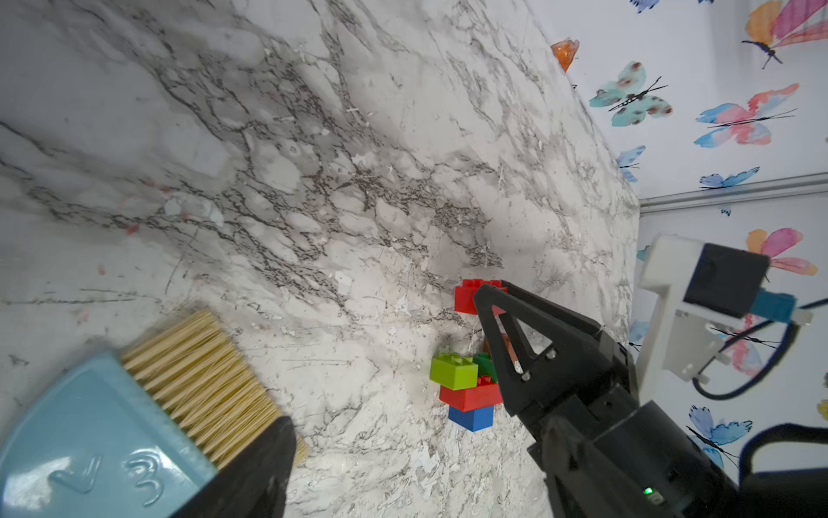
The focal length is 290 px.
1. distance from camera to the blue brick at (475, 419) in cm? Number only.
26.8
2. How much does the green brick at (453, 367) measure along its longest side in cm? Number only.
4.3
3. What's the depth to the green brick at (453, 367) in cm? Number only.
25.4
